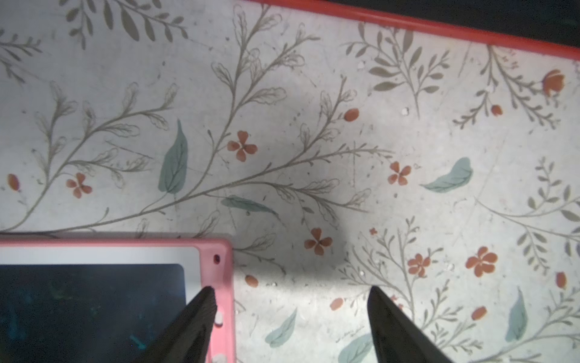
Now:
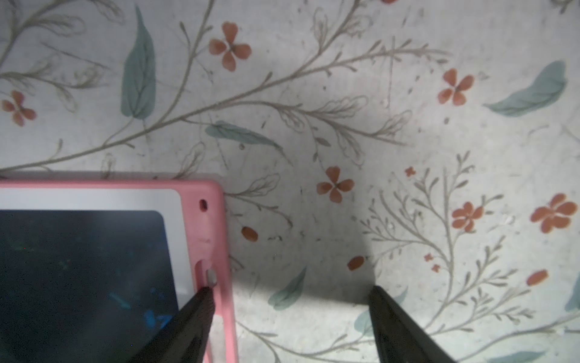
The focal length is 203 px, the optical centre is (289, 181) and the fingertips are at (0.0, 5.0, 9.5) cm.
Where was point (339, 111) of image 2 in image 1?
[320, 188]
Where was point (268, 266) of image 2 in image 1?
[266, 308]
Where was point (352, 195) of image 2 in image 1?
[331, 249]
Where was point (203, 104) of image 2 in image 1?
[220, 183]
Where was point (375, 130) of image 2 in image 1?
[346, 202]
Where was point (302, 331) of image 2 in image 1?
out of view
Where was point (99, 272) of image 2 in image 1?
[124, 316]
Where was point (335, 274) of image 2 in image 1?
[320, 314]
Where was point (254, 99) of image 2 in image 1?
[258, 180]
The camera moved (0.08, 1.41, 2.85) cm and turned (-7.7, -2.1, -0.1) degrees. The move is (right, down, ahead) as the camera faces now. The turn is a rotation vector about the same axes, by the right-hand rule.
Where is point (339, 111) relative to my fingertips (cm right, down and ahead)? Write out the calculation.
Match in image 1: (320, 188)
Lens distortion: small, but non-square pixels can throw off triangulation
Estimated depth: about 7.6 cm
Right of the camera: about 1.9 cm
Down from the camera: about -2.4 cm
From the fingertips = (right, down, depth) - fingertips = (1.9, -2.4, 7.6) - (0.0, 5.0, 9.5) = (1.9, -7.4, -1.9) cm
If I closed now, would that point be between the fingertips? no
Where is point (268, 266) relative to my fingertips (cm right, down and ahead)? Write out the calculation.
Match in image 1: (266, 308)
Lens distortion: small
Without the rotation = (266, 308) rotated by (7.7, 2.1, 0.1) degrees = (275, 272)
Shift in x = 275 - 268 = 7 px, too small to triangulate
Estimated depth: about 9.1 cm
Right of the camera: about -0.9 cm
Down from the camera: about 3.6 cm
From the fingertips = (right, down, depth) - fingertips = (-0.9, 3.6, 9.1) - (0.0, 5.0, 9.5) = (-0.9, -1.4, -0.4) cm
If I closed now, would that point be between the fingertips? maybe
